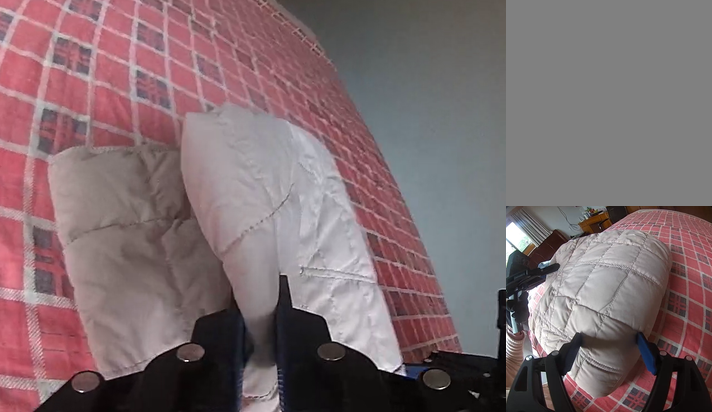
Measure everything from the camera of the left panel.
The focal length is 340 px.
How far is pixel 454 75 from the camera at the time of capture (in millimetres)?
1237

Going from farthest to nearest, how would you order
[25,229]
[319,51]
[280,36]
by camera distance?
[319,51] > [280,36] > [25,229]

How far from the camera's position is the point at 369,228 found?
0.56 metres

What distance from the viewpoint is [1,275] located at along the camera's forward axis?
151mm

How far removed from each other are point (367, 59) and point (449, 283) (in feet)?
3.90

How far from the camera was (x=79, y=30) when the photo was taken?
293 mm

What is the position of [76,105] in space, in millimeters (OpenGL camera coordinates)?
(-148, 83, -250)

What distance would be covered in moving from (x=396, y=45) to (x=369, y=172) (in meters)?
1.16

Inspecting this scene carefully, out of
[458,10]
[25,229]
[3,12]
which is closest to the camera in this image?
[25,229]

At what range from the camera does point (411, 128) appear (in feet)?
4.49

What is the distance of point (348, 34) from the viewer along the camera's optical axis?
5.733 ft

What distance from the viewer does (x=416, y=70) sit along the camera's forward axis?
1390mm

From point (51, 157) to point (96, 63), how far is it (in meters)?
0.13

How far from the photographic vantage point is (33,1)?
25.9 centimetres

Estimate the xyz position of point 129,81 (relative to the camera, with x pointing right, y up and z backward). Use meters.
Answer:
(-0.125, 0.125, -0.313)

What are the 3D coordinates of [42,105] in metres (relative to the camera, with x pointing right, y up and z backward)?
(-0.166, 0.078, -0.224)

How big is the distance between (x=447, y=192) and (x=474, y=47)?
0.69m

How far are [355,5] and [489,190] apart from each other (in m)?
1.37

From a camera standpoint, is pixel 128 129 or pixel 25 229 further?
pixel 128 129

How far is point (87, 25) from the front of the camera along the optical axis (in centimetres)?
30.5

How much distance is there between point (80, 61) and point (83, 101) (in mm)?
55

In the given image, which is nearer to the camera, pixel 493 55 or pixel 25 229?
pixel 25 229

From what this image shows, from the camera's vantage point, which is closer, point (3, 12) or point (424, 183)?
point (3, 12)
